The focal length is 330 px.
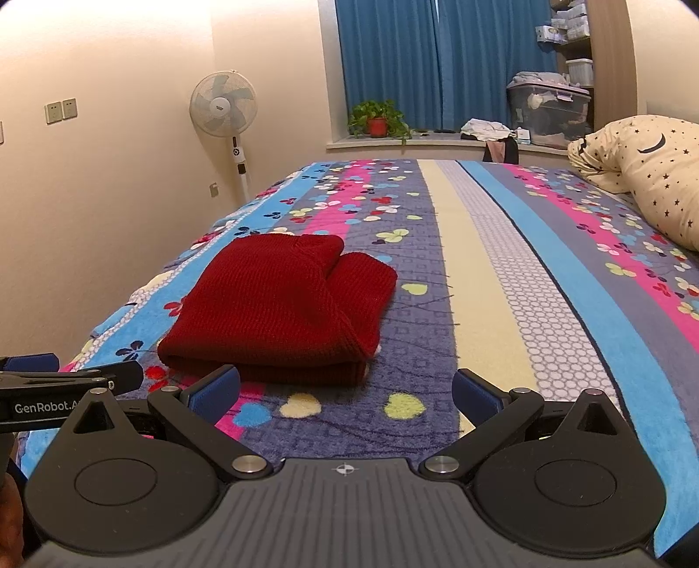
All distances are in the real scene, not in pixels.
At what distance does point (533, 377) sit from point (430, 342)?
0.137 meters

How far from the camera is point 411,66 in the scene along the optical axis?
7.117ft

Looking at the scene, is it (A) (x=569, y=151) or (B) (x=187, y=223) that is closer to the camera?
(A) (x=569, y=151)

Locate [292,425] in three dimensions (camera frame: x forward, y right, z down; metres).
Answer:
(0.309, -0.056, 0.136)

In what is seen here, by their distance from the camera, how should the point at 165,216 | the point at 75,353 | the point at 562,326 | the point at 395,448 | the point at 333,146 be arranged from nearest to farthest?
the point at 395,448 < the point at 562,326 < the point at 75,353 < the point at 165,216 < the point at 333,146

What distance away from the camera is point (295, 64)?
1.772 meters

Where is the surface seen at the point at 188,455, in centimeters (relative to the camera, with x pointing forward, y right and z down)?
(5.5, -3.3, 3.3)

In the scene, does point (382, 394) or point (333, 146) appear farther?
point (333, 146)

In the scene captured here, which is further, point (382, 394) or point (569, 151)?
point (569, 151)

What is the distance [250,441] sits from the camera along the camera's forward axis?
29.1 centimetres

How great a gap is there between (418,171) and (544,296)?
3.180 feet

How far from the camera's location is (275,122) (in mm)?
1980

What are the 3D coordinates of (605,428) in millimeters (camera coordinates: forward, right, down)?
(61, 69, 37)

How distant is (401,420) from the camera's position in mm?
303

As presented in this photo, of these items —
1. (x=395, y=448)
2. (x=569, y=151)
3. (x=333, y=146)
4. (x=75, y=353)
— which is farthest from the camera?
(x=333, y=146)

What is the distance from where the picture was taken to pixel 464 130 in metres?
2.067

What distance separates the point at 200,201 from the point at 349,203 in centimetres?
140.9

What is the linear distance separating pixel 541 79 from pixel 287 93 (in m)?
1.799

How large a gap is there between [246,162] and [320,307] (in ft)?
6.904

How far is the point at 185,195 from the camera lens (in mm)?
1775

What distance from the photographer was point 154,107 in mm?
1372

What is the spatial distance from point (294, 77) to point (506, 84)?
169.8cm

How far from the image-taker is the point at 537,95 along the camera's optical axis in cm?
164.2
